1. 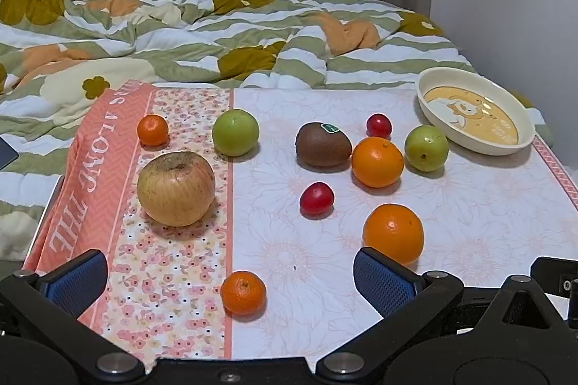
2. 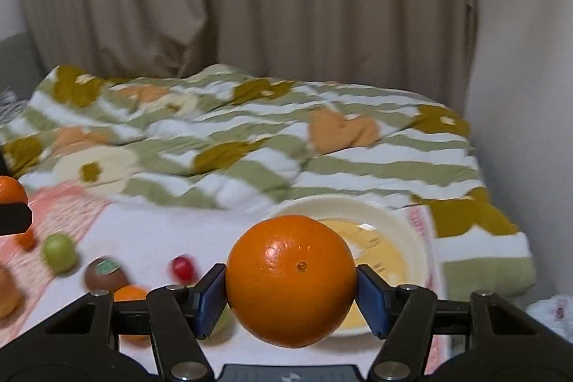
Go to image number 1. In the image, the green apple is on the right.
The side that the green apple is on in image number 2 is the left.
